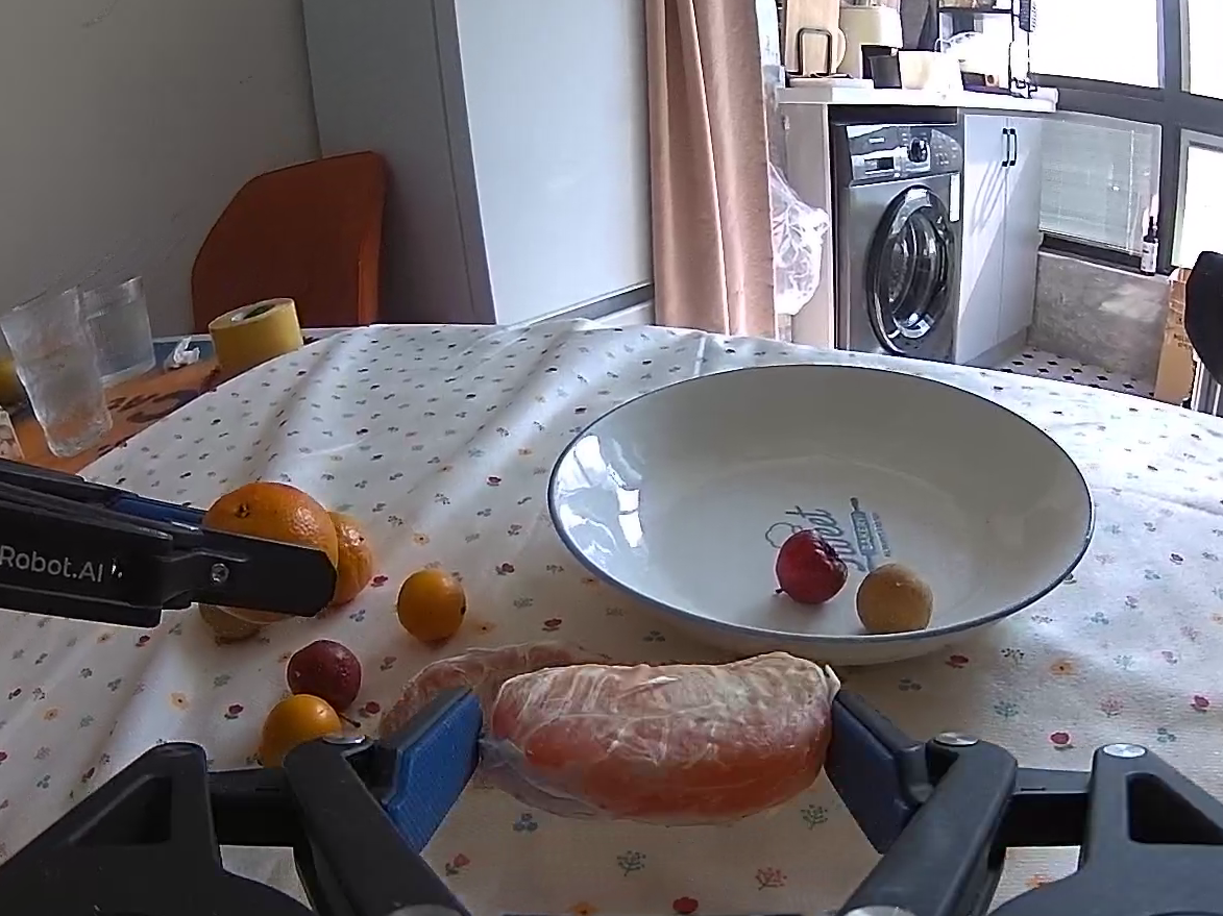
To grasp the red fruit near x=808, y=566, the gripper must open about 25 mm.
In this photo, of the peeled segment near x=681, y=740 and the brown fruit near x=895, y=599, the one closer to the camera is the peeled segment.
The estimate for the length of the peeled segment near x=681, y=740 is 59 mm.
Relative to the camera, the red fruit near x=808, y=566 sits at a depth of 261 mm.
